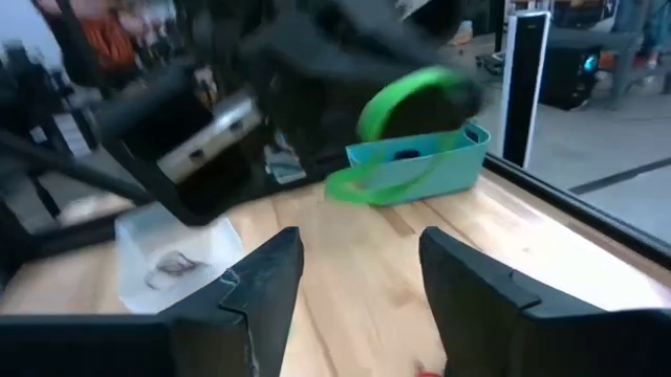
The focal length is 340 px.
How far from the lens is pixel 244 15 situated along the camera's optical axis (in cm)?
16.1

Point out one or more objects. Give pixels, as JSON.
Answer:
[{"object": "band", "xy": [414, 100]}]

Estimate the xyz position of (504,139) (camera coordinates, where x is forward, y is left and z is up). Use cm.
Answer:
(175.2, -88.0, 23.4)

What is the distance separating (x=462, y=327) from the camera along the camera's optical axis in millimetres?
79

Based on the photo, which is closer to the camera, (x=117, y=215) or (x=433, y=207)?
(x=433, y=207)

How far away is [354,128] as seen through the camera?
135 mm

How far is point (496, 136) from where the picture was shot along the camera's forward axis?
2.360 meters

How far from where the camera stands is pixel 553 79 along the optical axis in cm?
267.5

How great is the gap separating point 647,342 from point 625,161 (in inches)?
98.73

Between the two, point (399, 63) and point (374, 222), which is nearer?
point (399, 63)

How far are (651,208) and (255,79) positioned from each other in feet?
6.902

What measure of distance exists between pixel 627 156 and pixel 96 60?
285.6cm

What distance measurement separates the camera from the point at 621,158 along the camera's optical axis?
1962mm

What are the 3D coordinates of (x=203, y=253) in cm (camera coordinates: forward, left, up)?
(47.2, 18.0, -9.5)

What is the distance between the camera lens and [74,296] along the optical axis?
0.432 meters

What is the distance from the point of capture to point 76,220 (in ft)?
1.883

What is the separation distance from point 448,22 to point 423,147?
16.21 inches
